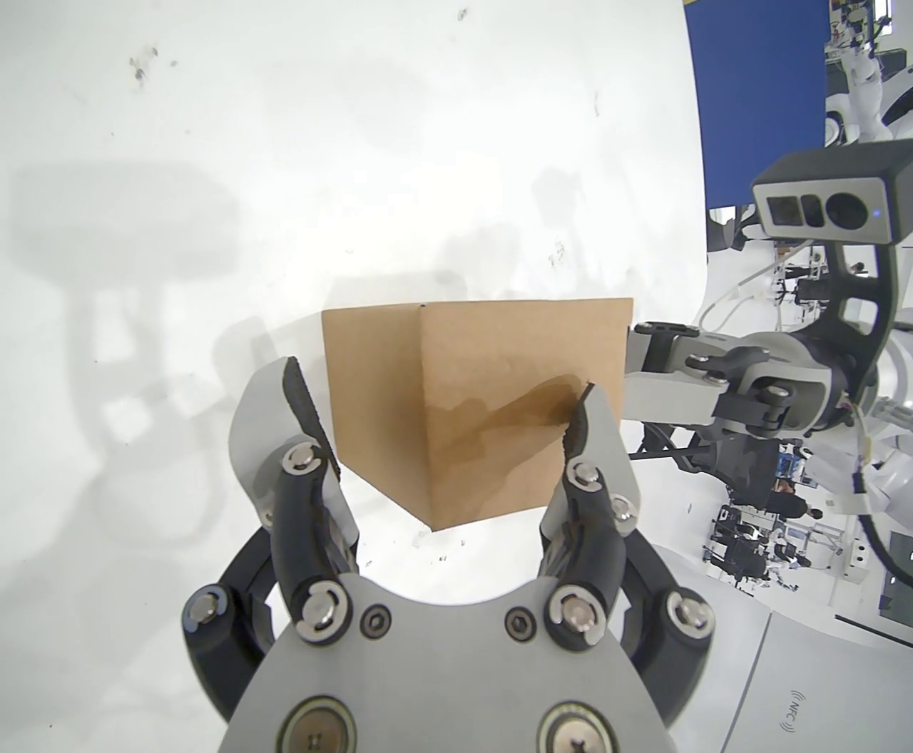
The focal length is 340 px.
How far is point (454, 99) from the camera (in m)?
0.192
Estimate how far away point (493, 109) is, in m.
0.212
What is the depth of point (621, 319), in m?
0.129
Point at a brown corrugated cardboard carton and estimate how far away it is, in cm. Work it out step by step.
Location: (454, 403)
Endpoints: (477, 301), (484, 517)
Apparent span = √((484 - 477)² + (517 - 301)²) = 216 px
Physical span ≈ 7.3 cm
Depth = focal length × physical span / apparent span = 340 × 7.3 / 216 = 11.5 cm
